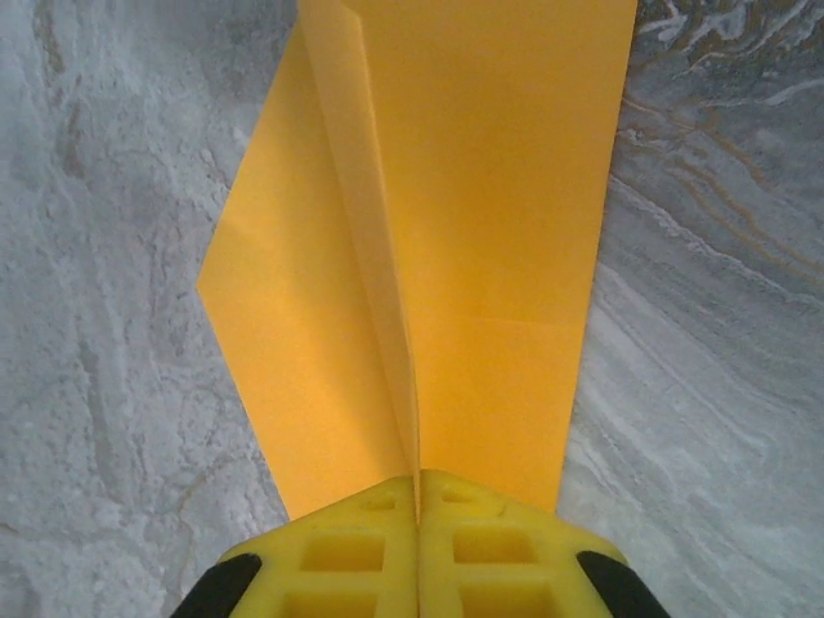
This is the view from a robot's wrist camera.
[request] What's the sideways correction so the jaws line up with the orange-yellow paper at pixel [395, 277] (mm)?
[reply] Maybe 5 millimeters left.
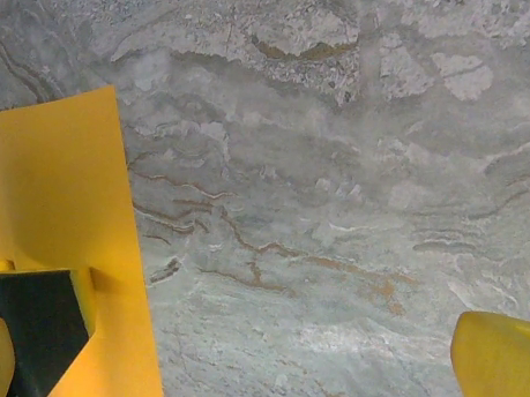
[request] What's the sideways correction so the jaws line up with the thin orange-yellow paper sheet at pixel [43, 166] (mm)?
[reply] Maybe 108 millimeters left.
